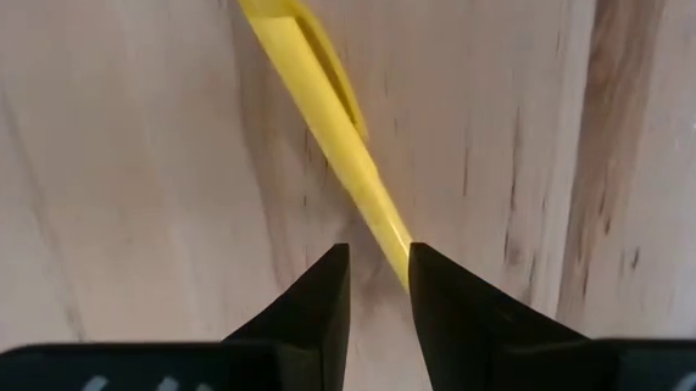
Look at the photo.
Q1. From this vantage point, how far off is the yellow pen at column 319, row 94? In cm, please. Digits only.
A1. 10.9

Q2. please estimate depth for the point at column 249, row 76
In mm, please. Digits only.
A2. 117

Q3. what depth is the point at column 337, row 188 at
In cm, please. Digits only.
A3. 12.7

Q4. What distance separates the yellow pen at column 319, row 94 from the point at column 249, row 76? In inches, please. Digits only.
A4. 1.0

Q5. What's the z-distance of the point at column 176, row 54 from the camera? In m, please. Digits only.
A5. 0.117

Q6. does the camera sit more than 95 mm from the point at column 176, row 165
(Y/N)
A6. Y

